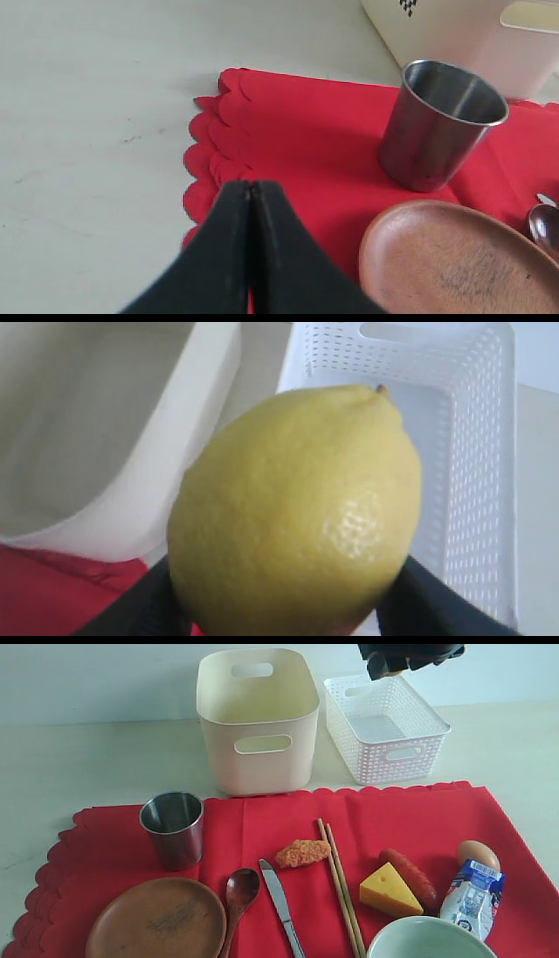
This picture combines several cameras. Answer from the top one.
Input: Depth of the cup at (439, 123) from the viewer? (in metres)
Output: The estimated depth of the cup at (439, 123) from the camera is 0.330 metres.
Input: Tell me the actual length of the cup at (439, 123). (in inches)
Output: The physical length of the cup at (439, 123) comes to roughly 3.8 inches.
